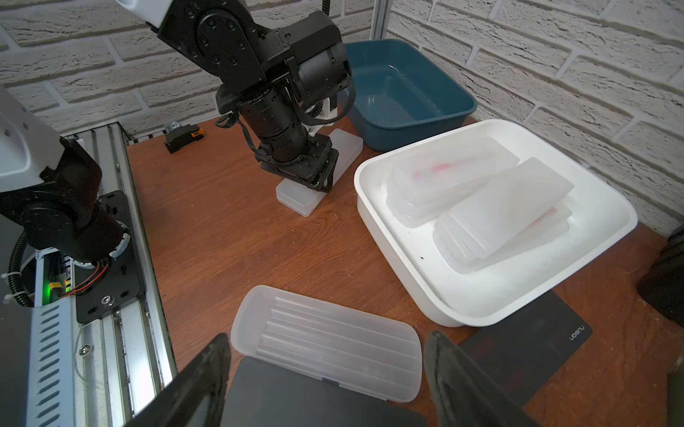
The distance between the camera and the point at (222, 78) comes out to 21.9 cm.
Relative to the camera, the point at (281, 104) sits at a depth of 26.4 cm.
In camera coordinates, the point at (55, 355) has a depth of 26.8 cm.
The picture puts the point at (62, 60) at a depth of 41.5 cm.
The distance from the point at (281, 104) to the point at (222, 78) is 6.4 cm.
